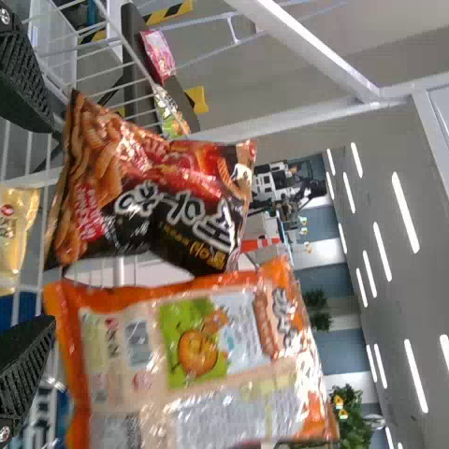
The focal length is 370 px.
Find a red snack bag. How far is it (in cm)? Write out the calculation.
Position in the image: (154, 42)
Endpoints: (152, 31), (167, 79)
Size in pixels = √((167 − 152)² + (79 − 31)²) = 50 px
Physical size ≈ 16.0 cm
Depth = focal length × physical size / size in pixels = 370 × 16.0 / 50 = 118.4 cm
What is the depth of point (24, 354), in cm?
13.1
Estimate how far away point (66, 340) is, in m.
0.29
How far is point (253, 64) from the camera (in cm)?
176.2
